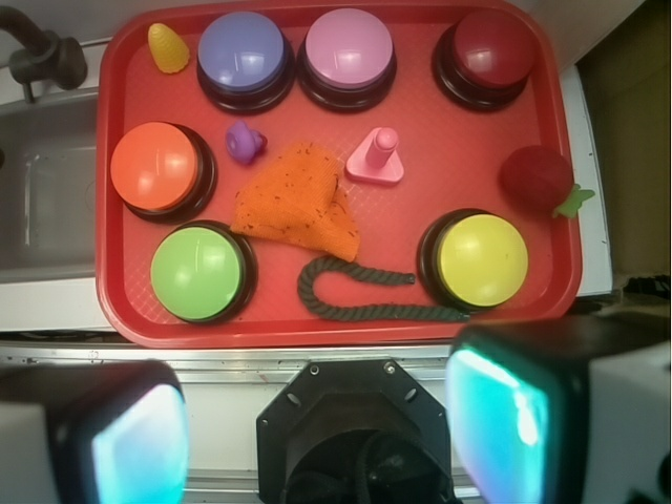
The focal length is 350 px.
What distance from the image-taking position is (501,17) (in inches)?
10.95

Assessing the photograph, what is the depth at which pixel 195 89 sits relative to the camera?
310mm

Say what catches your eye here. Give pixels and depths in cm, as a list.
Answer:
- hot-pink toy bolt (377, 158): 26.8 cm
- red tray (415, 215): 30.0 cm
- pink button (349, 54): 27.5 cm

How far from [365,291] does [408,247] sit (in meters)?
0.05

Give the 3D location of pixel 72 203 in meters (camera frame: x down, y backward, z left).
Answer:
(-0.050, -0.309, 0.228)

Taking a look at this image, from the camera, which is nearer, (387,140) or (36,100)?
(387,140)

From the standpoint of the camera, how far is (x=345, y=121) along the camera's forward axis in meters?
0.30

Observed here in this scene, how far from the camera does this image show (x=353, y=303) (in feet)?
0.96

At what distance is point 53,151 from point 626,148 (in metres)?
0.54

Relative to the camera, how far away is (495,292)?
261 millimetres

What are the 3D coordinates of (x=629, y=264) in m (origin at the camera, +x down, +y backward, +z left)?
(0.006, -0.288, -0.279)

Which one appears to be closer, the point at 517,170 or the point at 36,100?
the point at 517,170

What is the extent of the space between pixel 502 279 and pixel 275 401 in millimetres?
201

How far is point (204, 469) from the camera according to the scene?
28.5cm

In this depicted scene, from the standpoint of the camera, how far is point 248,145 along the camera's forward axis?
28.1 centimetres

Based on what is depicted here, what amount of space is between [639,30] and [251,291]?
0.41m

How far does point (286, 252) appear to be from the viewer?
0.30 m
